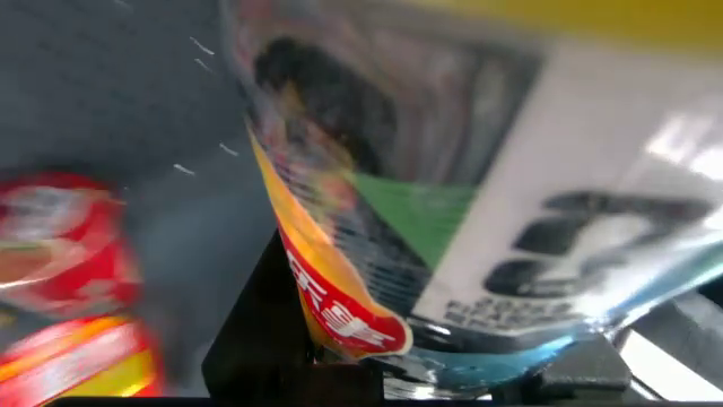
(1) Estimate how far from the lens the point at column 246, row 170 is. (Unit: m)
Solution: Roughly 0.453m.
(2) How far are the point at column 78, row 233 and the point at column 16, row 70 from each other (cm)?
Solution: 11.6cm
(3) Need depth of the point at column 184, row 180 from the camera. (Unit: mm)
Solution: Close to 401mm.
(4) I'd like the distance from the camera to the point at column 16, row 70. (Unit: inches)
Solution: It's 9.8in away.
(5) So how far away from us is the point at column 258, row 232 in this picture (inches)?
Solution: It's about 15.8in away.
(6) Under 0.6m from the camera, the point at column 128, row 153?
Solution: yes
